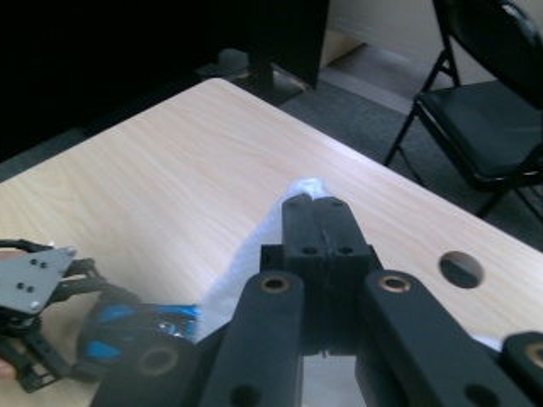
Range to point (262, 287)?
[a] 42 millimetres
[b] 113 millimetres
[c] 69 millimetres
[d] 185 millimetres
c
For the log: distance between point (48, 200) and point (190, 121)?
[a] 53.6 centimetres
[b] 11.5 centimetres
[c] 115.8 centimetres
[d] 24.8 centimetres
d
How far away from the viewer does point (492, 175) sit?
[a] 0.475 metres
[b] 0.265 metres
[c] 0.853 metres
c
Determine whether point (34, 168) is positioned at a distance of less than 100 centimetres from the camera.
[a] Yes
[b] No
a
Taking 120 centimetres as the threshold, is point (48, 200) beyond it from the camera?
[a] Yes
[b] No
b
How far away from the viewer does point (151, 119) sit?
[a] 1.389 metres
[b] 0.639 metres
b
